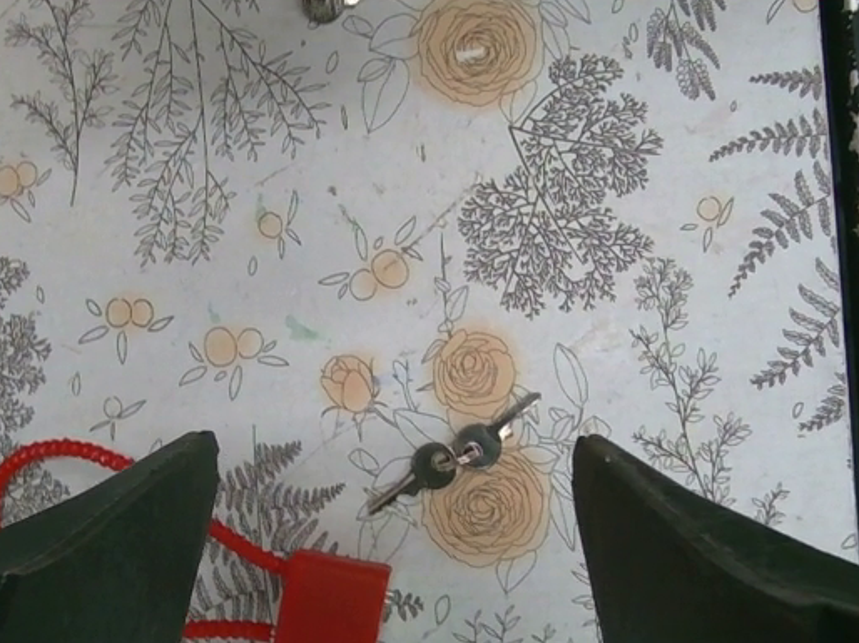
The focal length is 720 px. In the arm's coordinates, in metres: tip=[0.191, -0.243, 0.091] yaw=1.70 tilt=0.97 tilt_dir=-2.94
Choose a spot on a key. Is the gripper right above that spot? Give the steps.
Key: at (430, 475)
Spot straight below the gripper: (424, 439)
Gap right in the image ~ 0.002 m
Gap up in the image ~ -0.011 m
Image right, in the arm's axes = (cos(yaw), sin(yaw)) = (cos(1.70), sin(1.70)) = (-0.129, 0.992)
Image up, in the arm's axes = (-sin(yaw), cos(yaw)) = (-0.992, -0.129)
Move = gap right * image right + gap up * image up = 0.002 * (-0.129, 0.992) + (-0.011) * (-0.992, -0.129) = (0.011, 0.003) m
New position = tip + move = (0.191, -0.243) + (0.011, 0.003) = (0.202, -0.240) m
Distance to move = sqrt(0.011**2 + 0.003**2) = 0.011 m
Lined up (within 0.02 m)? 0.011 < 0.02, so yes
